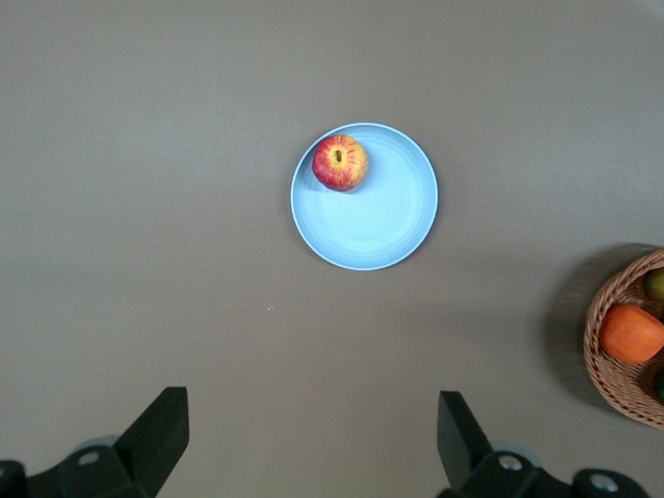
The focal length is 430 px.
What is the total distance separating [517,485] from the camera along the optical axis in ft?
0.31

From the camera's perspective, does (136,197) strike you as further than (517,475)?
Yes

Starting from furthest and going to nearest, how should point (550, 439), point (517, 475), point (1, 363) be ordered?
point (1, 363)
point (550, 439)
point (517, 475)

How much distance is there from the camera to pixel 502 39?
1.842 ft

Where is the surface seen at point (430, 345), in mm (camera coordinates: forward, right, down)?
(621, 145, 142)

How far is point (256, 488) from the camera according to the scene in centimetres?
67.0

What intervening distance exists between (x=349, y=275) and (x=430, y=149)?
0.21 m

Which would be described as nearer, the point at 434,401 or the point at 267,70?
the point at 267,70

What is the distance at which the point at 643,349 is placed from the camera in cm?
52.3

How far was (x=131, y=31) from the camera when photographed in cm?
59.5

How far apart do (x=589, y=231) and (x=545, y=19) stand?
0.29 meters

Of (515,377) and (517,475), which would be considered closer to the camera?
(517,475)

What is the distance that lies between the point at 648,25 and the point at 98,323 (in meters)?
0.88

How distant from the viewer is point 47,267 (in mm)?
647

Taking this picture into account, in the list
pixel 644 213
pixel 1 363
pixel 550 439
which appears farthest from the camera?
pixel 1 363

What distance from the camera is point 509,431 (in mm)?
629

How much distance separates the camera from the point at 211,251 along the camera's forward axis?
626 mm

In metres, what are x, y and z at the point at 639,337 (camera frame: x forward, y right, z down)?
(0.517, 0.385, 0.111)

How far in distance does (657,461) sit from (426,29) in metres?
0.71

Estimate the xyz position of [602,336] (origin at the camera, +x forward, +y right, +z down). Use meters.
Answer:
(0.556, 0.363, 0.118)

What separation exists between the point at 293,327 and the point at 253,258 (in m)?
0.12

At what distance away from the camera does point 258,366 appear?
644 millimetres

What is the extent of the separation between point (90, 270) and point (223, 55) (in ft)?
1.23
